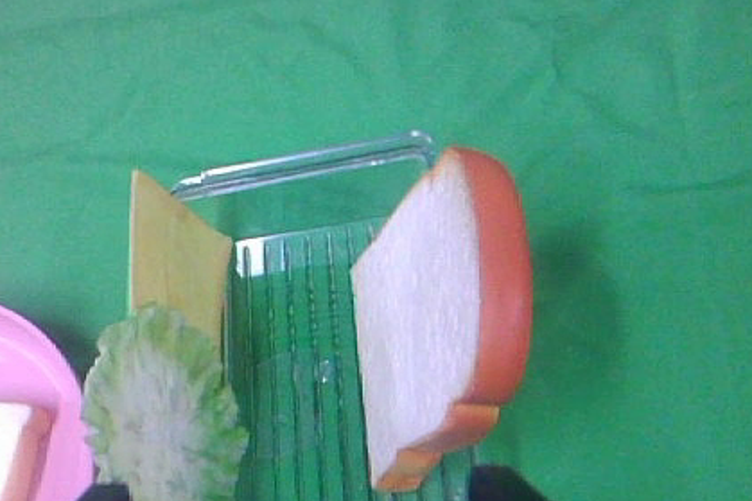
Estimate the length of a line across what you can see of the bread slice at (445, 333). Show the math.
Real span ≈ 10.7 cm
Edges: (432, 169), (455, 448)
Span in the image = sqrt((455 - 432)^2 + (448 - 169)^2) = 280 px
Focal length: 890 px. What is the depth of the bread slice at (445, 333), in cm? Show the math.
Distance = focal length * real span / span in the image = 890 * 10.7 / 280 = 34.0 cm
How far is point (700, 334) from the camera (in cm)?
39.4
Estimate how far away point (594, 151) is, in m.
0.446
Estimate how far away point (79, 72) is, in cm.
56.4
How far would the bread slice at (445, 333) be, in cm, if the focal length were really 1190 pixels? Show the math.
Distance = focal length * real span / span in the image = 1190 * 10.7 / 280 = 45.5 cm
